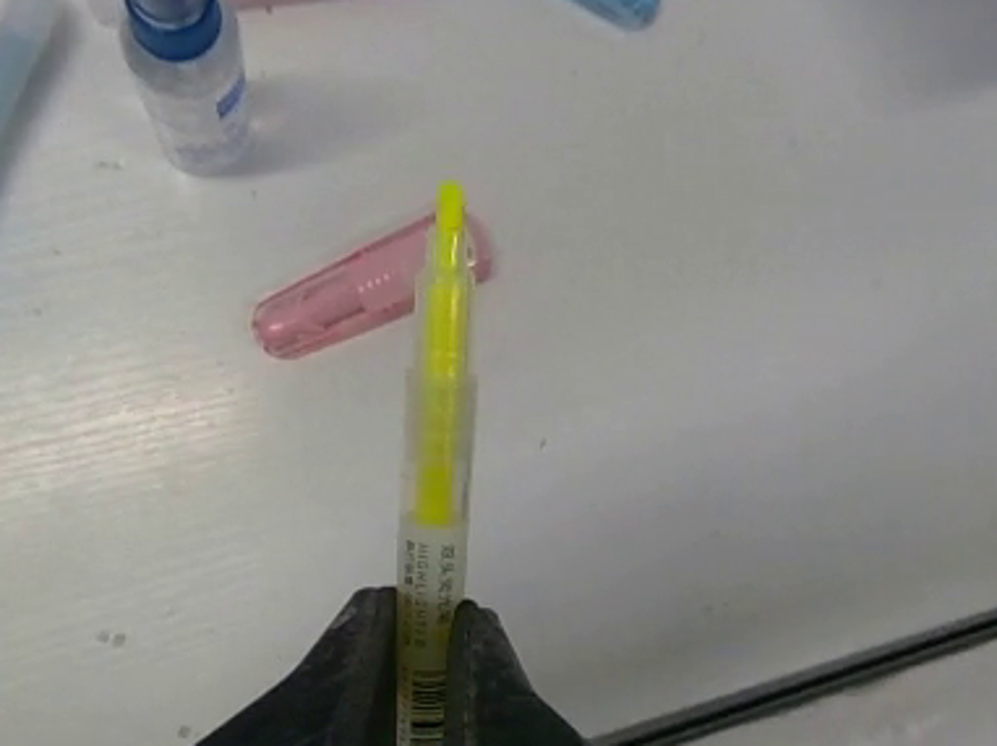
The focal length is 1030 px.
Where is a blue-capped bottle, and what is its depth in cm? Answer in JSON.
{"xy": [181, 35], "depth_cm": 25.2}
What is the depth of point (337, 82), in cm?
35.6
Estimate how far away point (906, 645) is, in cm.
40.1
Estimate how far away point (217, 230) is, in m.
0.35
